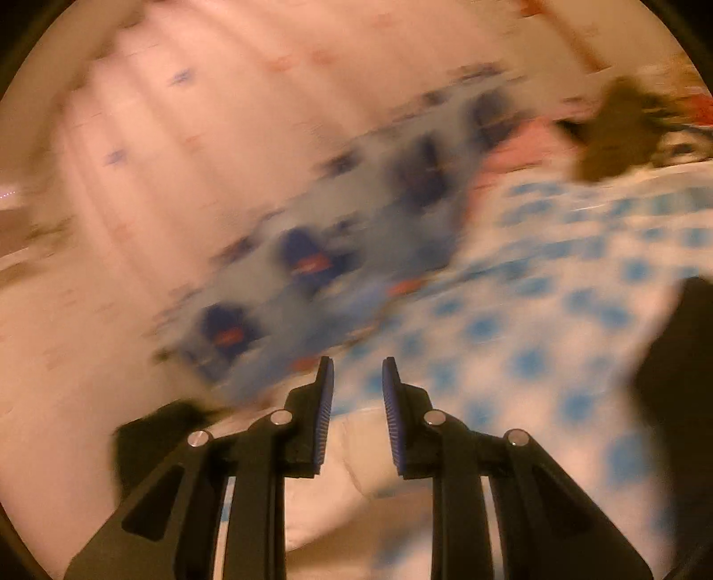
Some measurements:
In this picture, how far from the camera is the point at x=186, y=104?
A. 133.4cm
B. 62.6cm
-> B. 62.6cm
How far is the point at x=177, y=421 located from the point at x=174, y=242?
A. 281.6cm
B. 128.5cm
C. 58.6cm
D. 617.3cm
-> C. 58.6cm
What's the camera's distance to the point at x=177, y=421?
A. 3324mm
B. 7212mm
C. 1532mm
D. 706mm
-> D. 706mm
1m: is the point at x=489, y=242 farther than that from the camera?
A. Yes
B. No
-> B. No
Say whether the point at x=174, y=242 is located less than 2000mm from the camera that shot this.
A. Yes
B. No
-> A. Yes
